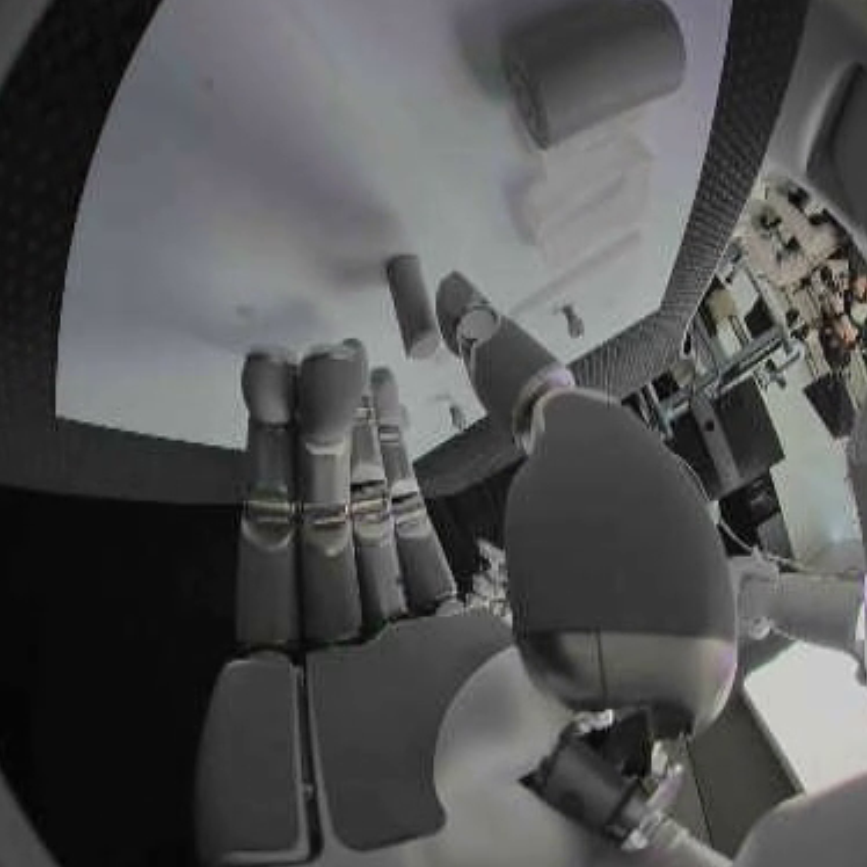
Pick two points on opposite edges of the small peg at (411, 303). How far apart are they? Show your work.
Actual span ≈ 4.3 cm
Opposite edges: (398, 255), (426, 358)
Apparent span = √((426 - 398)² + (358 - 255)²) = 107 px
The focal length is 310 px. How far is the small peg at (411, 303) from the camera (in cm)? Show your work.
Distance from the camera = focal length × actual span / apparent span = 310 × 4.3 / 107 = 12.5 cm
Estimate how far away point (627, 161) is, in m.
0.133
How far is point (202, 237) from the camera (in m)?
0.081
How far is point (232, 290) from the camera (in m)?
0.105
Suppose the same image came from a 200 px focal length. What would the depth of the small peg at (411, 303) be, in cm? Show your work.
Distance from the camera = focal length × actual span / apparent span = 200 × 4.3 / 107 = 8.0 cm
